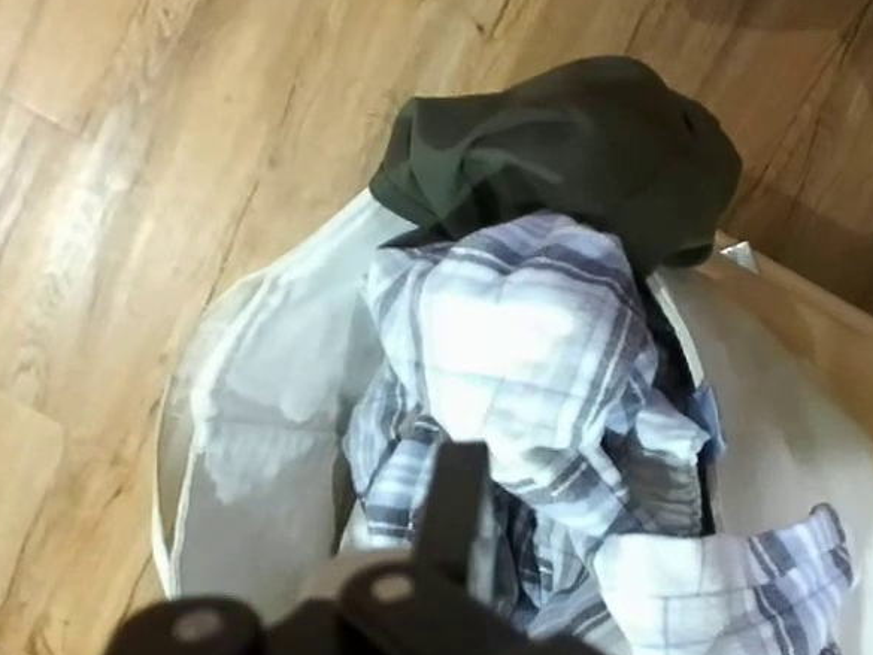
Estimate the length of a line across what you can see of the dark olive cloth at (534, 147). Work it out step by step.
Physical size ≈ 15.5 cm
Endpoints: (395, 122), (737, 184)
Size in pixels = √((737 - 395)² + (184 - 122)²) = 348 px
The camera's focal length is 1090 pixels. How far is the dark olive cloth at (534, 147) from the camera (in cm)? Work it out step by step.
Depth = focal length × physical size / size in pixels = 1090 × 15.5 / 348 = 48.5 cm
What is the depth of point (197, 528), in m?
0.489
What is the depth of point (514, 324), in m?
0.404
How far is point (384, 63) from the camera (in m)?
1.193
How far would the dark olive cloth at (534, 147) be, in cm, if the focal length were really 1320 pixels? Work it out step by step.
Depth = focal length × physical size / size in pixels = 1320 × 15.5 / 348 = 58.8 cm
